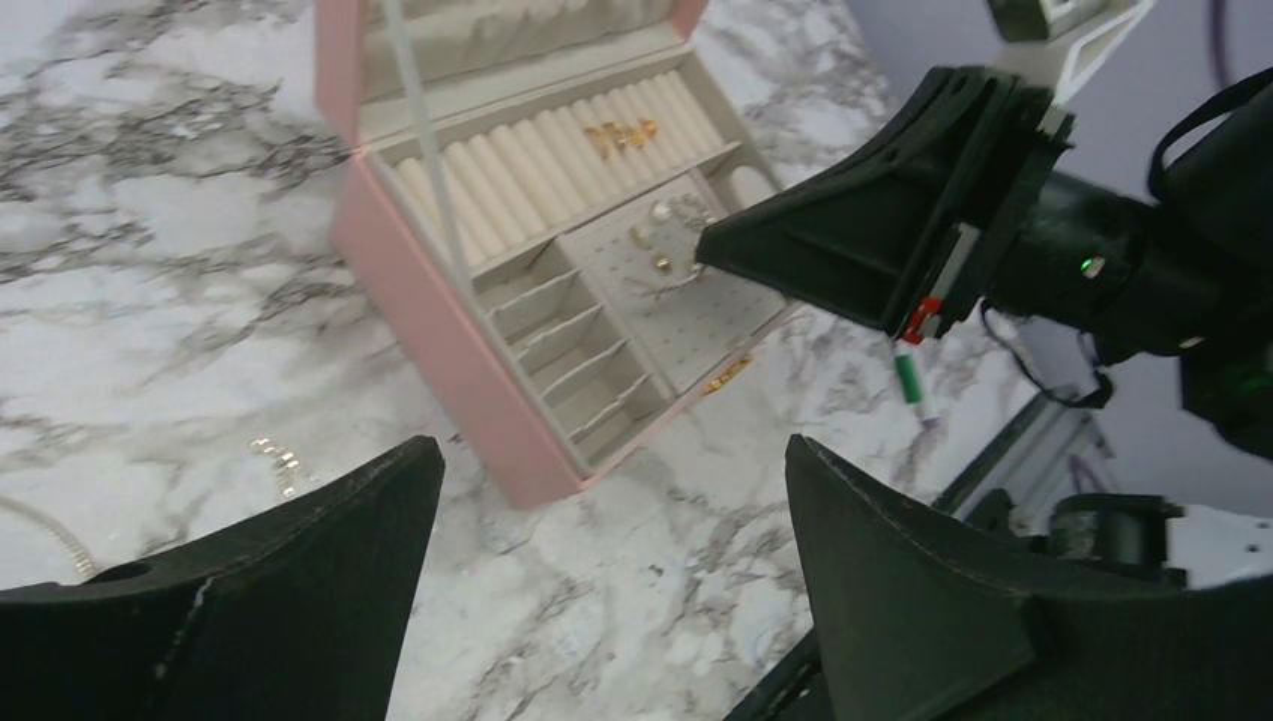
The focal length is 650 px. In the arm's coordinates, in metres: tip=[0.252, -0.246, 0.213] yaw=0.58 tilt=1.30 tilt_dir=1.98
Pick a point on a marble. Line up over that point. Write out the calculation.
Marble: pixel (611, 604)
Where the gripper would land: (404, 543)
Gap right in the picture ≈ 0.113 m
Gap up in the picture ≈ -0.025 m
Picture right, in the arm's axes = (cos(yaw), sin(yaw)) = (cos(0.58), sin(0.58)) = (0.836, 0.548)
Picture up, in the arm's axes = (-sin(yaw), cos(yaw)) = (-0.548, 0.836)
Move = gap right × picture right + gap up × picture up = 0.113 × (0.836, 0.548) + (-0.025) × (-0.548, 0.836) = (0.108, 0.041) m
New position = tip + move = (0.252, -0.246) + (0.108, 0.041) = (0.360, -0.205) m
Distance to move = √(0.108² + 0.041²) = 0.116 m
Already lined up (within 0.02 m)? 0.116 ≥ 0.02, so no
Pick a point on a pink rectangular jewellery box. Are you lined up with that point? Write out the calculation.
Pink rectangular jewellery box: pixel (595, 146)
Where the gripper would land: (404, 543)
Gap right in the picture ≈ 0.057 m
Gap up in the picture ≈ 0.205 m
Picture right, in the arm's axes = (cos(yaw), sin(yaw)) = (cos(0.58), sin(0.58)) = (0.836, 0.548)
Picture up, in the arm's axes = (-sin(yaw), cos(yaw)) = (-0.548, 0.836)
Move = gap right × picture right + gap up × picture up = 0.057 × (0.836, 0.548) + 0.205 × (-0.548, 0.836) = (-0.065, 0.203) m
New position = tip + move = (0.252, -0.246) + (-0.065, 0.203) = (0.187, -0.043) m
Distance to move = √((-0.065)² + 0.203²) = 0.213 m
Lined up (within 0.02 m)? 0.213 ≥ 0.02, so no
